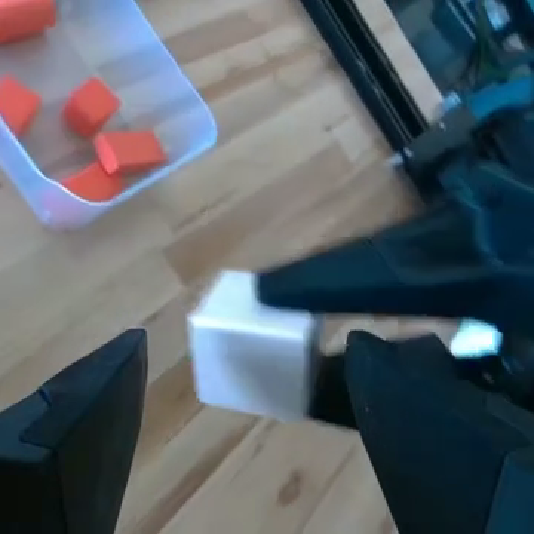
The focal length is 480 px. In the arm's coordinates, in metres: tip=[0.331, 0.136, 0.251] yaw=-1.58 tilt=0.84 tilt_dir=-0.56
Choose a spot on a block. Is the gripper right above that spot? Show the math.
Block: pixel (252, 340)
Spot straight below the gripper: (193, 371)
Gap right in the picture ≈ 0.010 m
Gap up in the picture ≈ 0.007 m
Picture right, in the arm's axes = (cos(yaw), sin(yaw)) = (cos(-1.58), sin(-1.58)) = (-0.009, -1.000)
Picture up, in the arm's axes = (-sin(yaw), cos(yaw)) = (1.000, -0.009)
Move = gap right × picture right + gap up × picture up = 0.010 × (-0.009, -1.000) + 0.007 × (1.000, -0.009) = (0.007, -0.010) m
New position = tip + move = (0.331, 0.136) + (0.007, -0.010) = (0.338, 0.126) m
Distance to move = √(0.007² + (-0.010)²) = 0.012 m
Lined up (within 0.02 m)? 0.012 < 0.02, so yes
